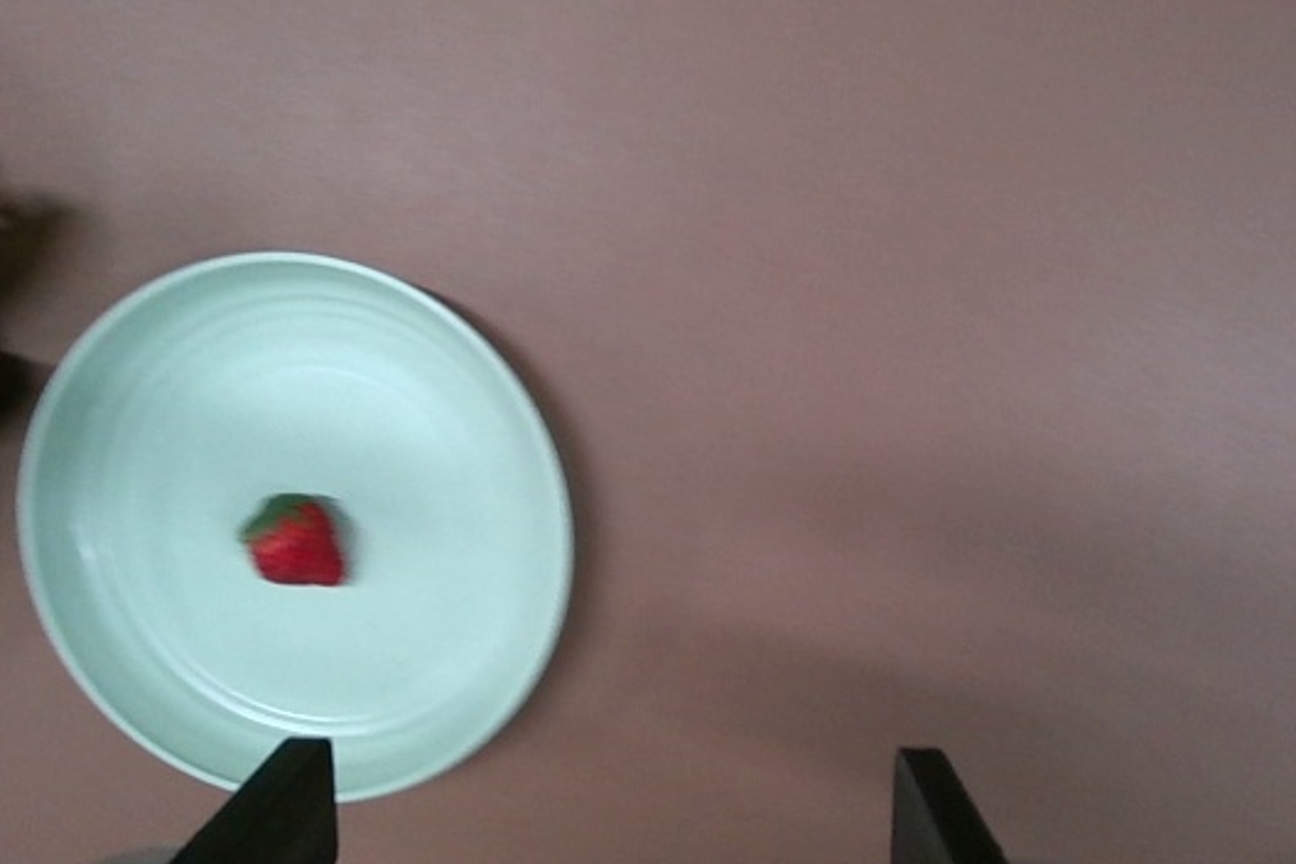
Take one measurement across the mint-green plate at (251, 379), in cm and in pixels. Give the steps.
Actual span ≈ 19.8 cm
Opposite edges: (20, 490), (571, 556)
Span in the image = √((571 − 20)² + (556 − 490)²) = 555 px
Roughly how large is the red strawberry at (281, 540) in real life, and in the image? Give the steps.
Actual span ≈ 3.2 cm
Opposite edges: (241, 540), (337, 540)
Span in the image = 337 − 241 = 96 px
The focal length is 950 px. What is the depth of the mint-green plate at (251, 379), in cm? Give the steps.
Depth = focal length × actual span ÷ span in the image = 950 × 19.8 ÷ 555 = 33.9 cm
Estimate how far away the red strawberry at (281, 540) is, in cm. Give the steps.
Depth = focal length × actual span ÷ span in the image = 950 × 3.2 ÷ 96 = 31.7 cm
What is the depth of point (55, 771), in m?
0.379
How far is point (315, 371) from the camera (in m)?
0.347
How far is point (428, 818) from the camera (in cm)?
37.0
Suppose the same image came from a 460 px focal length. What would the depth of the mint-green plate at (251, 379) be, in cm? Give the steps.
Depth = focal length × actual span ÷ span in the image = 460 × 19.8 ÷ 555 = 16.4 cm
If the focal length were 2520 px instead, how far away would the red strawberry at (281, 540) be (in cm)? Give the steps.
Depth = focal length × actual span ÷ span in the image = 2520 × 3.2 ÷ 96 = 84.0 cm
